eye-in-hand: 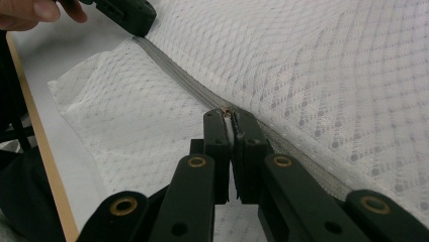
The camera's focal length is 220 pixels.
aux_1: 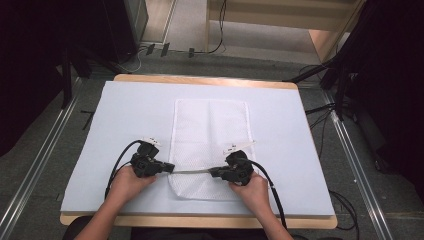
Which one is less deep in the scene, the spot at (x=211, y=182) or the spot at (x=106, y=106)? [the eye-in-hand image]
spot at (x=211, y=182)
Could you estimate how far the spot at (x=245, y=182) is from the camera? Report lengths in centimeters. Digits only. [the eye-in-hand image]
7.6
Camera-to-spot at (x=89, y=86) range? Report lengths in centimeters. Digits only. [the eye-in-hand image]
18.0
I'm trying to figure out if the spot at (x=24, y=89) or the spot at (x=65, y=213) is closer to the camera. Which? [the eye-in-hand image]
spot at (x=65, y=213)
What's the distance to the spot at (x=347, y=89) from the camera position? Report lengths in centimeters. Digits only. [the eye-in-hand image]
11.0
